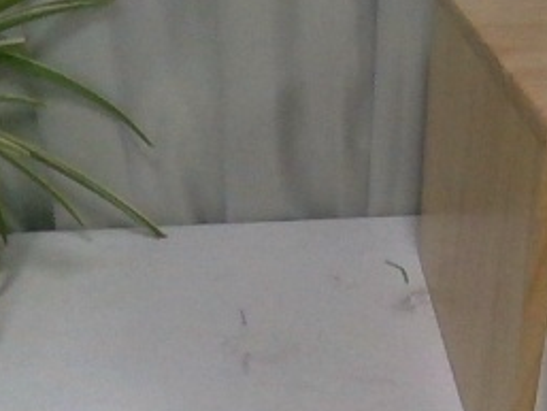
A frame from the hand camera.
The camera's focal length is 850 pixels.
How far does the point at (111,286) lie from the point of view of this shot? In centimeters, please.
62.0 cm
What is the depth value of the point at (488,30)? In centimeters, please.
43.8 cm
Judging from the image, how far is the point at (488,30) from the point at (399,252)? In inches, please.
9.9 in
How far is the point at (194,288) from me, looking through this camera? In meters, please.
0.615 m
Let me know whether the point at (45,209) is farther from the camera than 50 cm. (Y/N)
Y
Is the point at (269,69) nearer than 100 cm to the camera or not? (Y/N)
Y
